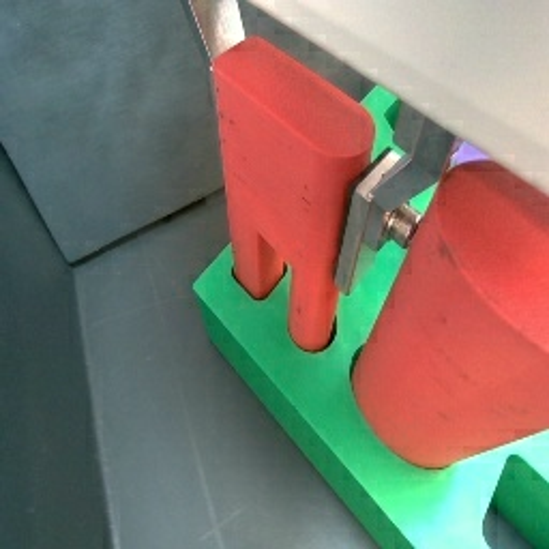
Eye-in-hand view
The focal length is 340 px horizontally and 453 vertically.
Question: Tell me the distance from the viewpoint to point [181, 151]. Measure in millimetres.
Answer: Roughly 271 millimetres

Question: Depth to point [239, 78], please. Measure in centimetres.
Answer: Roughly 12.4 centimetres

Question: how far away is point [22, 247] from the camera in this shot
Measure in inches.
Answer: Roughly 8.6 inches

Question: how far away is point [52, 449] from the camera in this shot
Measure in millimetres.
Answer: Roughly 174 millimetres

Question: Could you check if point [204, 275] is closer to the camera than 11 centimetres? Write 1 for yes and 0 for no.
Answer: 0

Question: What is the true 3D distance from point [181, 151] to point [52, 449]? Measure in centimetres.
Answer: Roughly 17.9 centimetres

